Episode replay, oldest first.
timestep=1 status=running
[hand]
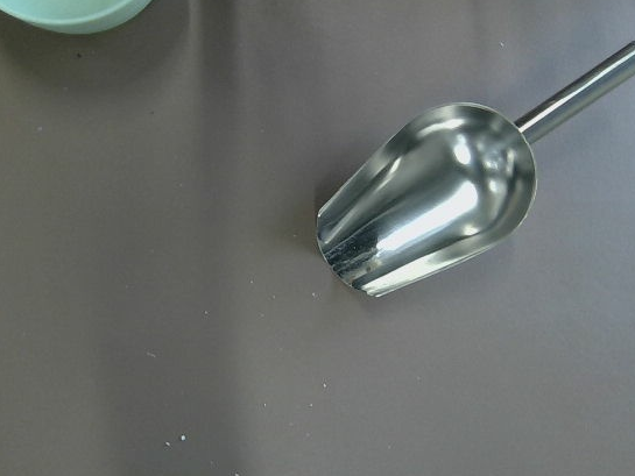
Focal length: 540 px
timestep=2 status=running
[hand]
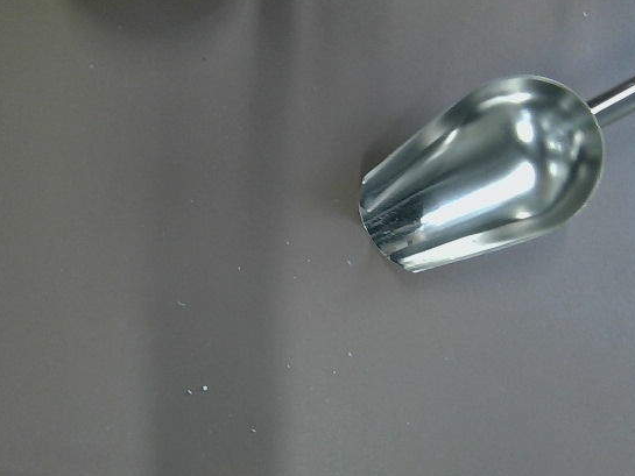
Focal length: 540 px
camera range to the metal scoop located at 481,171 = 13.3 in
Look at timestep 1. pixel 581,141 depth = 15.2 in
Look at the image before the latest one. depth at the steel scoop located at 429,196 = 14.1 in
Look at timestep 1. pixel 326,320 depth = 14.7 in
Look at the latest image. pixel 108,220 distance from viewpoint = 14.6 in
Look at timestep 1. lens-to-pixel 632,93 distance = 15.3 in
